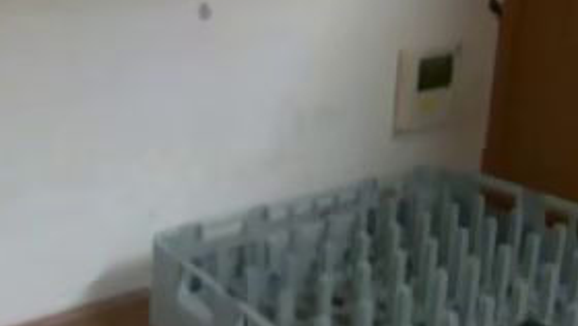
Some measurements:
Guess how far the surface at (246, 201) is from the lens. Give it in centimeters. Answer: I'd estimate 86.4cm.
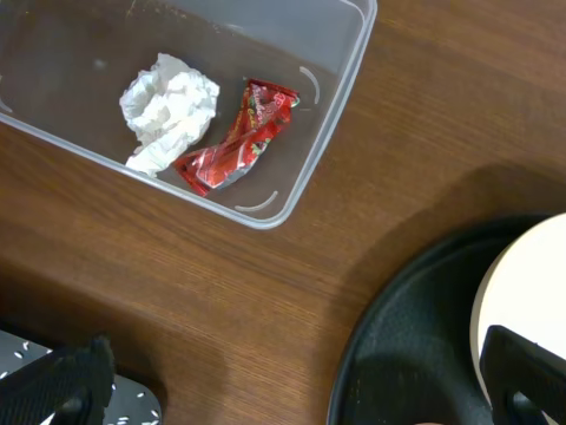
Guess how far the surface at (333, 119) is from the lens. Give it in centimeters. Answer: I'd estimate 34.5cm.
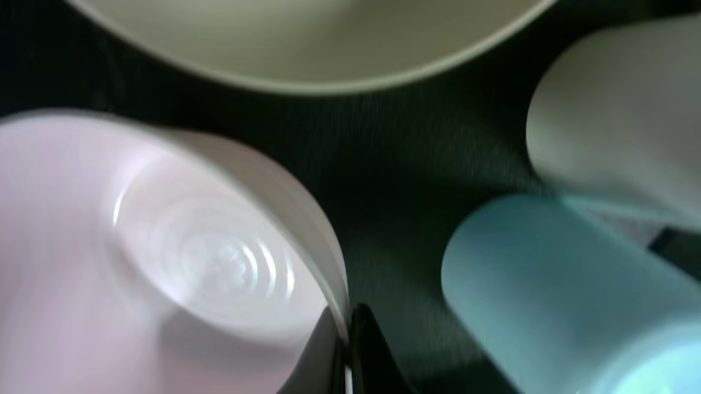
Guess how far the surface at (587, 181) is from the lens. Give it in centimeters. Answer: I'd estimate 13.6cm.
